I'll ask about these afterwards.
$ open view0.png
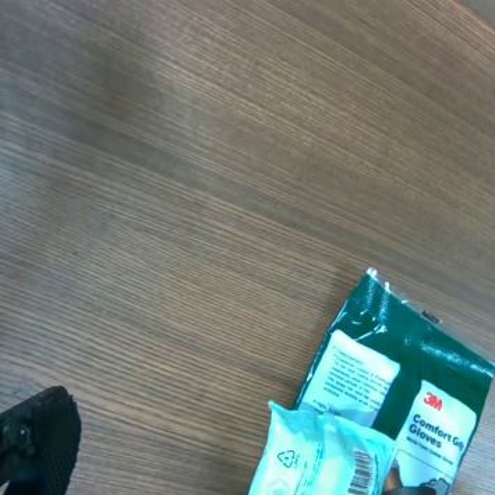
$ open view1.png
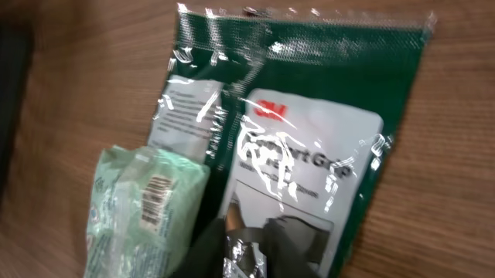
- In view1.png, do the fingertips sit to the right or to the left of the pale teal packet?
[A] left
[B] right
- B
